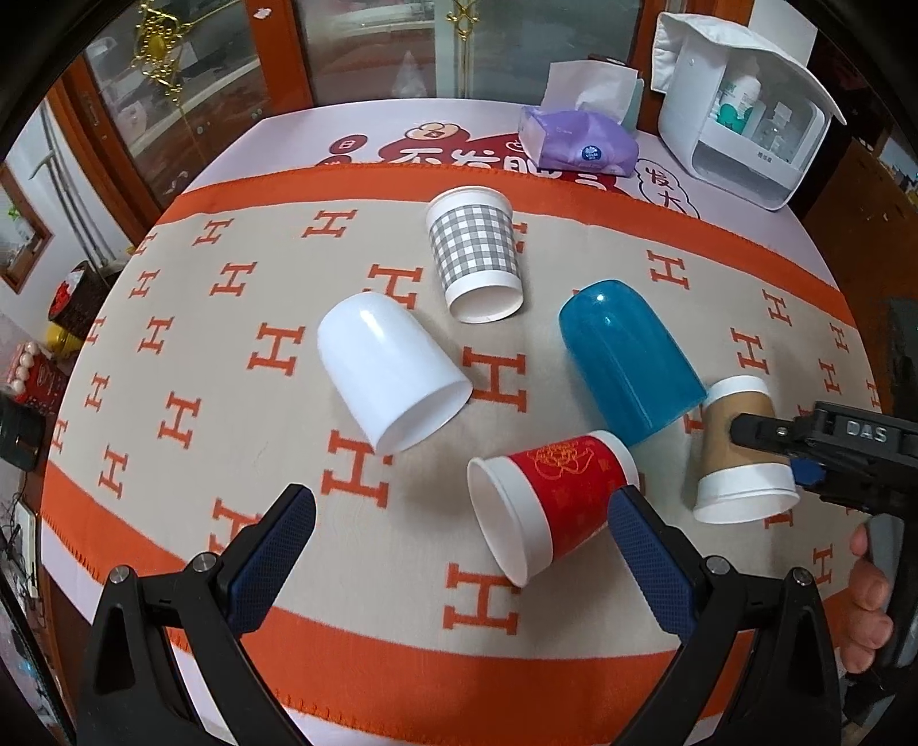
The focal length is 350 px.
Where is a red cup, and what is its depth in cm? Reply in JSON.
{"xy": [551, 502], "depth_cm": 14.9}
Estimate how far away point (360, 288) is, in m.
0.279
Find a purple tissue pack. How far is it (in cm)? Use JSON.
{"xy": [577, 141], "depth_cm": 32.4}
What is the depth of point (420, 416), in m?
0.205
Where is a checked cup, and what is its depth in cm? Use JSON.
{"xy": [477, 256], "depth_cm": 21.8}
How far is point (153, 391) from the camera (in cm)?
24.0
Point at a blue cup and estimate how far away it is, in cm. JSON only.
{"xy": [629, 362], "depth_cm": 19.1}
